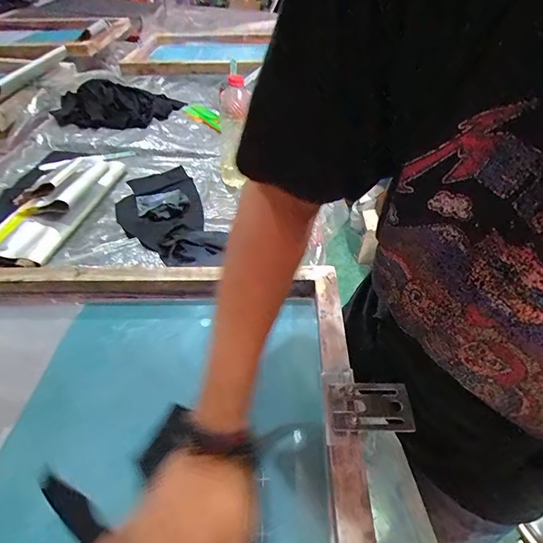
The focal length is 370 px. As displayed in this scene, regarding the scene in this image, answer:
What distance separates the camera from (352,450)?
36.0 cm

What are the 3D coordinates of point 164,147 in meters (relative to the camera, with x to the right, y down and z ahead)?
(-0.290, -0.335, 1.005)

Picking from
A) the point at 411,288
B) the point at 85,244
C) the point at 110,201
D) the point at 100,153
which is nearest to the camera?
the point at 411,288

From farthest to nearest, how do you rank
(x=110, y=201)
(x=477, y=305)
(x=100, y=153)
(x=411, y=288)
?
1. (x=100, y=153)
2. (x=110, y=201)
3. (x=411, y=288)
4. (x=477, y=305)

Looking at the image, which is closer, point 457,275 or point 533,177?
point 533,177

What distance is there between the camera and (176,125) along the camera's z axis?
1.136 metres

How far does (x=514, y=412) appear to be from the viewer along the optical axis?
0.964ft

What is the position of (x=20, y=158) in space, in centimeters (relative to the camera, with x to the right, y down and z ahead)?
(-63.1, -28.6, 93.6)

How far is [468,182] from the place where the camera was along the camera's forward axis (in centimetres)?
20.7

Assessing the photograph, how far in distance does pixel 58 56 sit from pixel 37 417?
4.238ft

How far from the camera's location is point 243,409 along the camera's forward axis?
14.25 inches

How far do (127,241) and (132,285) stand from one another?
182 mm

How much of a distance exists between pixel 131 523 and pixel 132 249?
0.461 m

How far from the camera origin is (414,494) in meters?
0.404

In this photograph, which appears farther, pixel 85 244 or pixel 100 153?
pixel 100 153

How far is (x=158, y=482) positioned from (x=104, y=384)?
0.178 m

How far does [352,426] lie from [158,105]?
1.097m

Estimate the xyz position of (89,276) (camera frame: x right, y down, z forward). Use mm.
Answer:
(-270, 8, 550)

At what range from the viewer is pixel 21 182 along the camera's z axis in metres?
0.862

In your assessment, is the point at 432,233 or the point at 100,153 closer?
the point at 432,233

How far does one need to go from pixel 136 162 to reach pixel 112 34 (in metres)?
0.864

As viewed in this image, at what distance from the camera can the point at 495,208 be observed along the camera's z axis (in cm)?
20.4

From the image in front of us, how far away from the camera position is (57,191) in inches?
28.43
